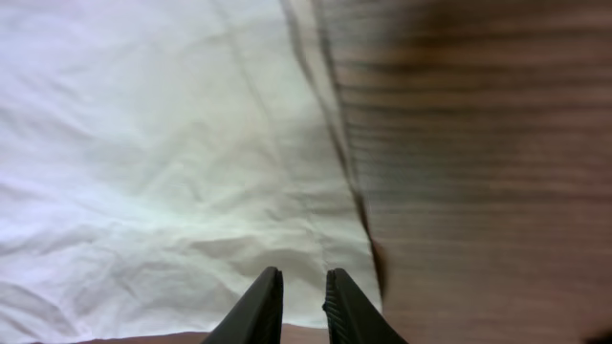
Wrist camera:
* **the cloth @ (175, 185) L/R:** left
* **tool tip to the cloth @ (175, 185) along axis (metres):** 0.097
